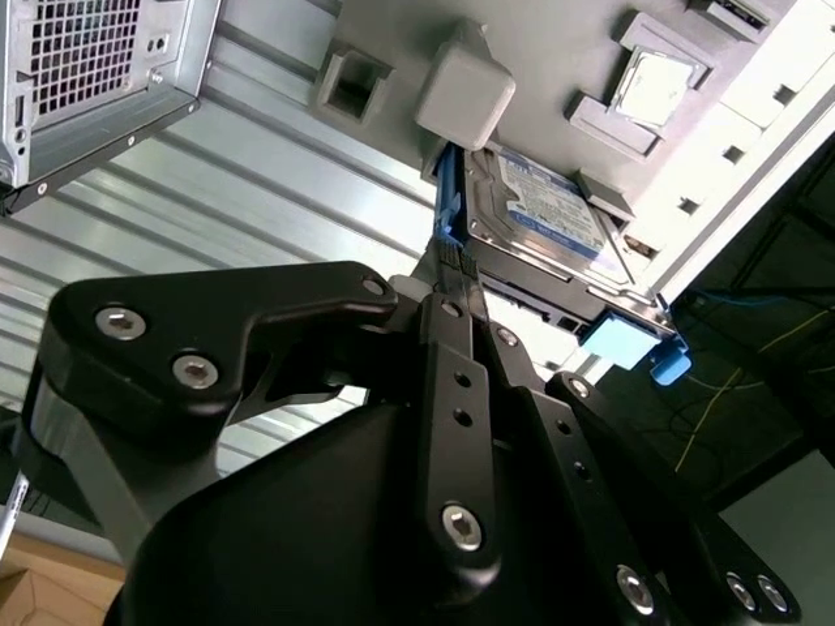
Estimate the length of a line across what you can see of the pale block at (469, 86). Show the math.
Actual size ≈ 3.0 cm
Edges: (430, 65), (506, 106)
Size in pixels = √((506 − 430)² + (106 − 65)²) = 86 px
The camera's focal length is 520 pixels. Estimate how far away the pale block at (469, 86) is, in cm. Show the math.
Distance from the camera = focal length × actual size ÷ size in pixels = 520 × 3.0 ÷ 86 = 18.1 cm
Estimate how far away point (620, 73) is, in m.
0.295
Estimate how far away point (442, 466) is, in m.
0.073
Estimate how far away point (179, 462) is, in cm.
7.0
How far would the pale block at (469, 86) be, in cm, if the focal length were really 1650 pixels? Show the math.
Distance from the camera = focal length × actual size ÷ size in pixels = 1650 × 3.0 ÷ 86 = 57.6 cm
